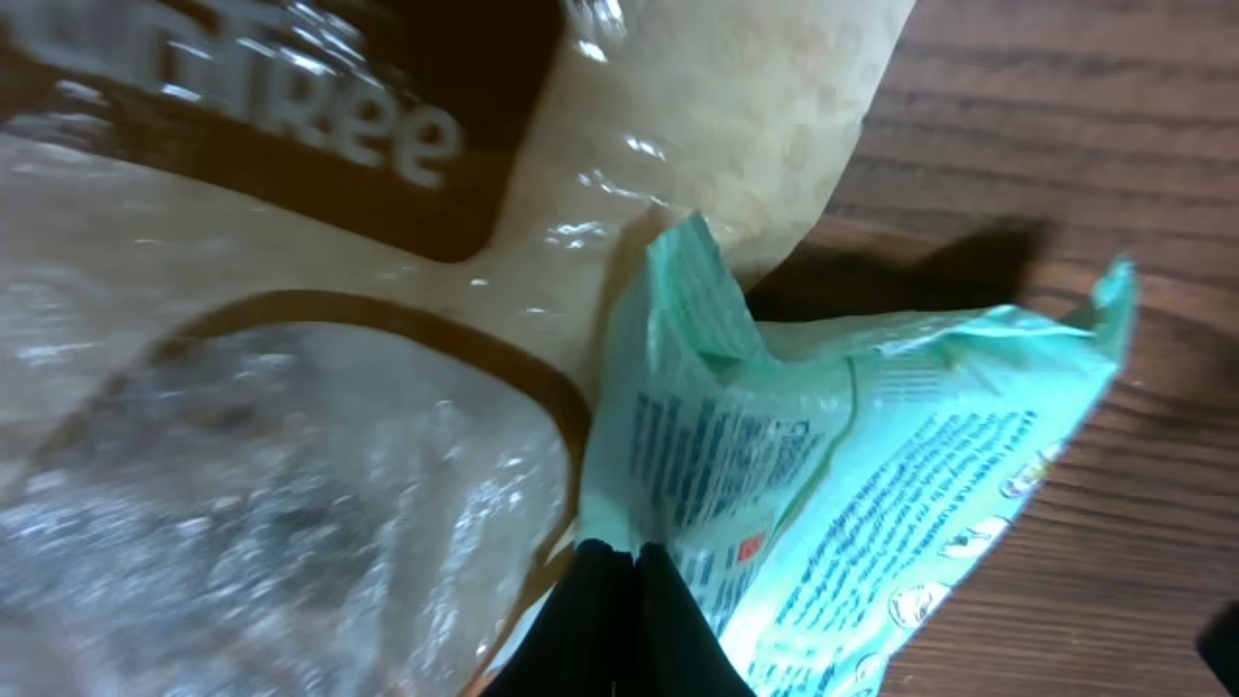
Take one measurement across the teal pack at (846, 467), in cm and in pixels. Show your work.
True size ~ 7.2 cm
Edges: (590, 441), (1035, 487)
Size in the image = sqrt((1035 - 590)**2 + (487 - 441)**2) = 447 px
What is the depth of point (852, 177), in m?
0.10
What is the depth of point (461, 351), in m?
0.10
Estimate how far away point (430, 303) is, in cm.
9.1
